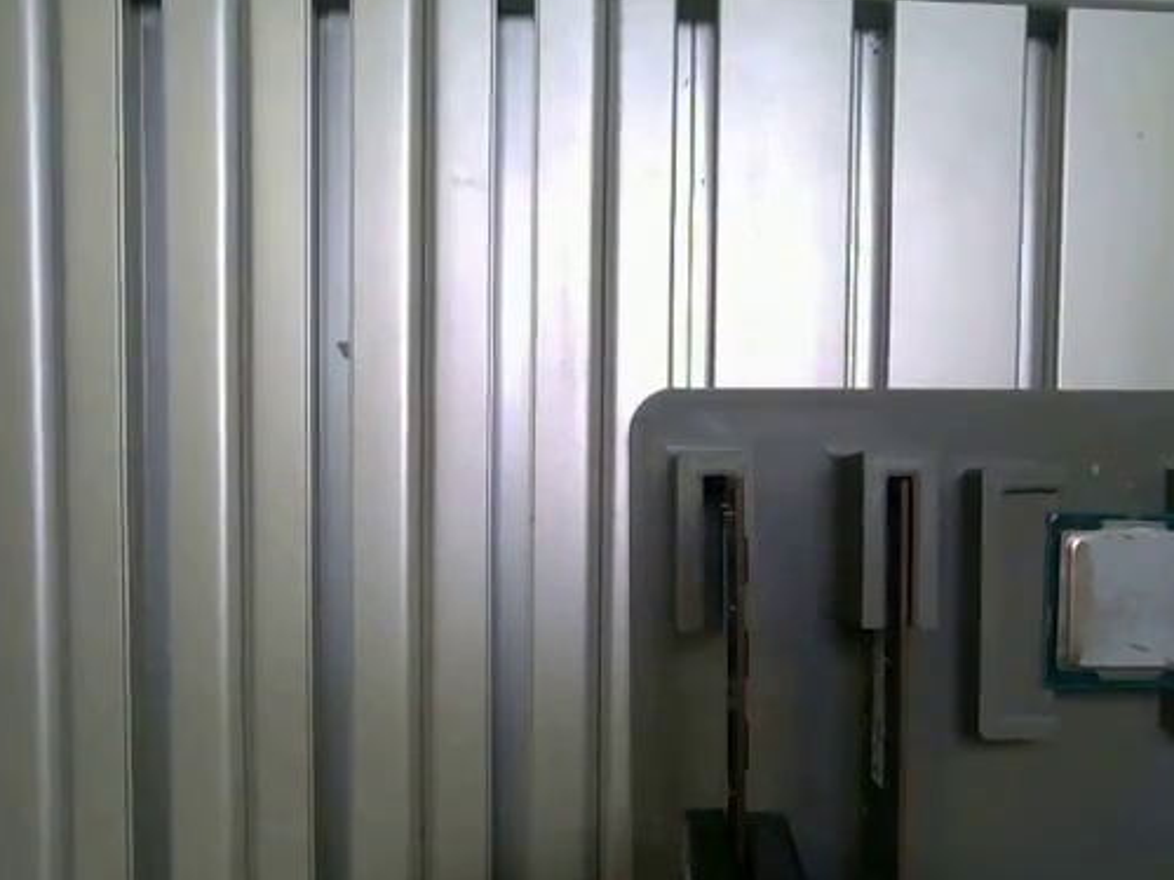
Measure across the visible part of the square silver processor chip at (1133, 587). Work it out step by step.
True size ≈ 3.1 cm
Opposite edges: (1131, 674), (1135, 524)
Apparent size = √((1135 − 1131)² + (674 − 524)²) = 150 px
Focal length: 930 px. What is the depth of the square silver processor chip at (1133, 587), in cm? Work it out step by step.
Distance = focal length × true size / apparent size = 930 × 3.1 / 150 = 19.2 cm
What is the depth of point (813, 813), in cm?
20.2
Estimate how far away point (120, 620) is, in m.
0.20
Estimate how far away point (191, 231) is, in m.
0.20
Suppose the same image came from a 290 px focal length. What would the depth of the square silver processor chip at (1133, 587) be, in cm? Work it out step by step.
Distance = focal length × true size / apparent size = 290 × 3.1 / 150 = 6.0 cm
